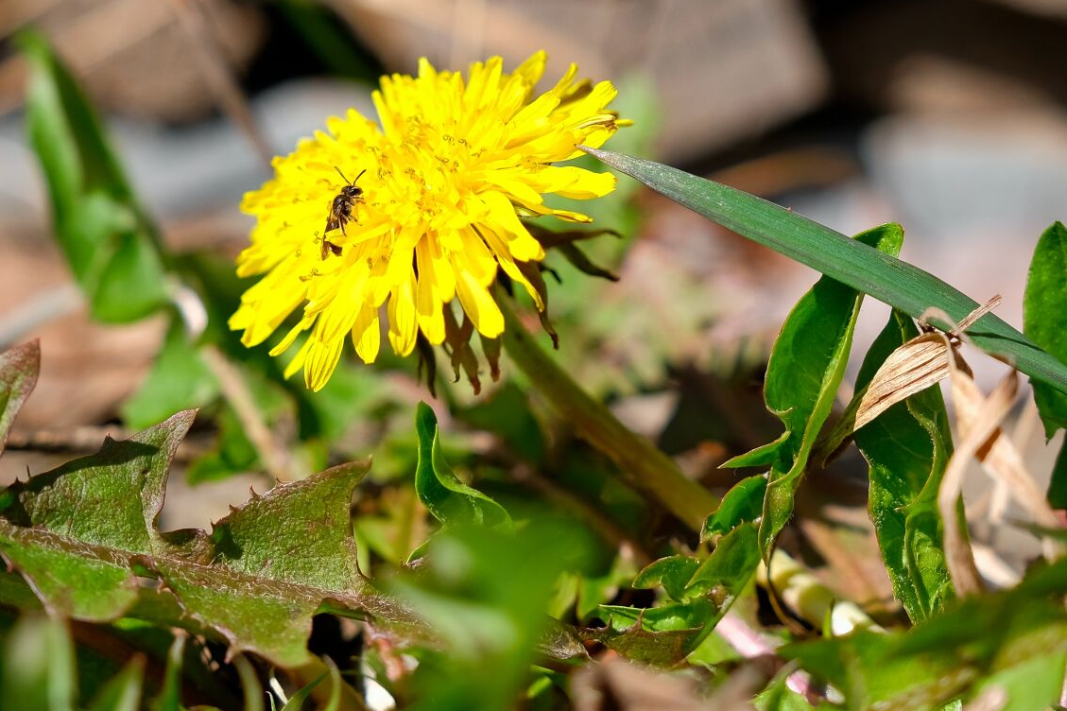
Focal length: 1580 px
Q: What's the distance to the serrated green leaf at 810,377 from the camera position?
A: about 13.8 centimeters
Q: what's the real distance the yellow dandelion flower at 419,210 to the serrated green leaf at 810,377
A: about 3.8 centimeters
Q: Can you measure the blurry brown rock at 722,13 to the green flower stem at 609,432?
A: about 19.1 centimeters
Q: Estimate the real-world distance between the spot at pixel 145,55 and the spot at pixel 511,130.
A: about 23.4 centimeters
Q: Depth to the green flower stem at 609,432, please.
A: about 15.2 centimeters
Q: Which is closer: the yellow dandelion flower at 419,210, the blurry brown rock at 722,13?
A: the yellow dandelion flower
